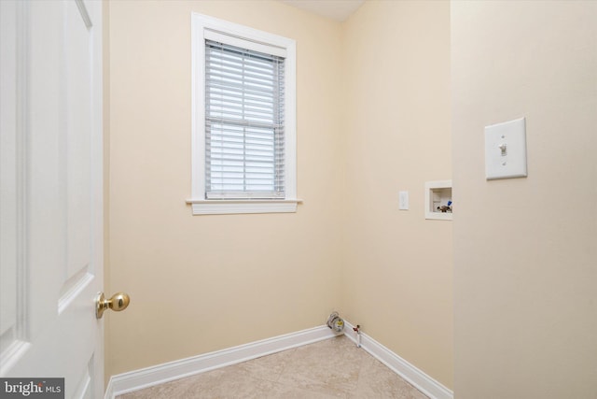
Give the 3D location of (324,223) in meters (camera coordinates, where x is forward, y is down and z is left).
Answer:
(2.24, 0.20, -0.21)

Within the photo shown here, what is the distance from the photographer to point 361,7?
6.88 ft

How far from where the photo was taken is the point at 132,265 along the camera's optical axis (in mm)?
1623

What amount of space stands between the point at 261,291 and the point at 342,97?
5.60 feet

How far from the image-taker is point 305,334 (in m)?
2.12

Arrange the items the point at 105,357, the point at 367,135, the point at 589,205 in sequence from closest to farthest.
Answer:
the point at 589,205, the point at 105,357, the point at 367,135

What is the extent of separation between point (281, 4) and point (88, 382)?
2403mm

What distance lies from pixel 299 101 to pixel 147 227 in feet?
4.63

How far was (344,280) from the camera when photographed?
2.30 meters

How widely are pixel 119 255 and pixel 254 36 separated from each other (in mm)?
1710

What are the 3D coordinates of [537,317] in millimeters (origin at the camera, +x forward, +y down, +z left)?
(555, 241, -492)

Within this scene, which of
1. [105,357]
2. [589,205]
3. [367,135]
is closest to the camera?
[589,205]

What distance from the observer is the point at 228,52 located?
1.93m

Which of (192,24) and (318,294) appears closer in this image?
(192,24)

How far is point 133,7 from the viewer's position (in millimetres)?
1618

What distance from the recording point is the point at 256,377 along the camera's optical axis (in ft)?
5.61

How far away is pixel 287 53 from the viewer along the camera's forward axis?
2088 mm

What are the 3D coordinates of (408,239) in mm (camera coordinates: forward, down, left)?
(1719, 255, -698)

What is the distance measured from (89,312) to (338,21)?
2.57 meters

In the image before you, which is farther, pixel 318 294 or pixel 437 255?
pixel 318 294

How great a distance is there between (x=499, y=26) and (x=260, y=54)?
1737 millimetres

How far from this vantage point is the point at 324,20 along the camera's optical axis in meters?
2.24

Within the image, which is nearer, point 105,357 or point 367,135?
point 105,357
